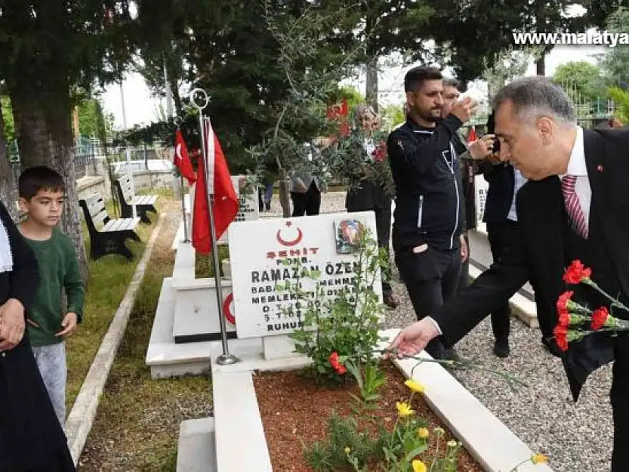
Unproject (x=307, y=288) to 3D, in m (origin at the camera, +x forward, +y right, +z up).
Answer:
(3.78, -0.04, -0.30)

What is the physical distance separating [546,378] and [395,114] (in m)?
6.30

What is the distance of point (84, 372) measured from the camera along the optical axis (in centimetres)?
463

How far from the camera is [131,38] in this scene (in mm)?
4624

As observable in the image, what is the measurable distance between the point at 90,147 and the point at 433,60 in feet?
33.5

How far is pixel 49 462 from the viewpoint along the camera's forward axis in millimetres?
2426

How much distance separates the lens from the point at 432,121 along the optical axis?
3.67 meters

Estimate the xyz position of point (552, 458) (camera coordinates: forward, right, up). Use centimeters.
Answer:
(322, 120, -112)

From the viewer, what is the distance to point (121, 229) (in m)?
8.52

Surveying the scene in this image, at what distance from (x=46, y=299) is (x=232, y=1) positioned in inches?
105

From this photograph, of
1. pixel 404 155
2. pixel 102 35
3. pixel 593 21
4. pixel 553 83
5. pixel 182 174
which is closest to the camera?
pixel 553 83

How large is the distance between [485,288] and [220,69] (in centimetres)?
398

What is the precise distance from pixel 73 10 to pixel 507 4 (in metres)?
11.5

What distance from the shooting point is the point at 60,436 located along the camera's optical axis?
247 cm

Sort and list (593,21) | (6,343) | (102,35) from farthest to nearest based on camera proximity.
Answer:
(593,21), (102,35), (6,343)

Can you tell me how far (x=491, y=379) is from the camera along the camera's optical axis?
14.1 ft

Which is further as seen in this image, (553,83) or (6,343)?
(6,343)

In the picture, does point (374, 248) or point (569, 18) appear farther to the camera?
point (569, 18)

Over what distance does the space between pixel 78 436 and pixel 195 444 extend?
28.0 inches

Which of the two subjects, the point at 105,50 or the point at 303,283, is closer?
the point at 303,283

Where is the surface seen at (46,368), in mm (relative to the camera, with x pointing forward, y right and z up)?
(3139, -1273, -629)

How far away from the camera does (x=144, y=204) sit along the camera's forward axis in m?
12.8

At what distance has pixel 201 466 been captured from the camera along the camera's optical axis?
123 inches
